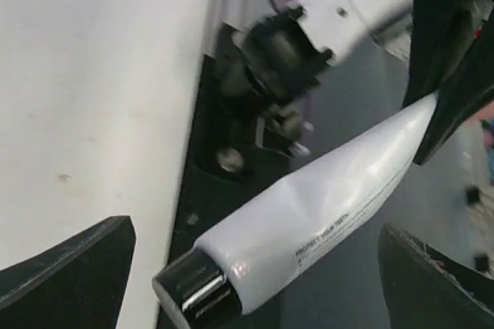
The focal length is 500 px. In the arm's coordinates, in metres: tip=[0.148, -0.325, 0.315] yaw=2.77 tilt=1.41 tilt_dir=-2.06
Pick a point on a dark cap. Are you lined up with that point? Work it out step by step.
Dark cap: at (199, 298)
Spot straight below the gripper: (237, 240)
Error right in the picture ≈ -0.010 m
Error up in the picture ≈ -0.020 m
Picture right, in the arm's axes = (cos(yaw), sin(yaw)) = (cos(2.77), sin(2.77)) = (-0.932, 0.363)
Picture up, in the arm's axes = (-sin(yaw), cos(yaw)) = (-0.363, -0.932)
Move = error right × picture right + error up × picture up = -0.010 × (-0.932, 0.363) + (-0.020) × (-0.363, -0.932) = (0.017, 0.015) m
Goal = tip + move = (0.148, -0.325) + (0.017, 0.015) = (0.165, -0.310) m
Distance to move = √(0.017² + 0.015²) = 0.023 m
Lined up (within 0.02 m)? 0.023 ≥ 0.02, so no
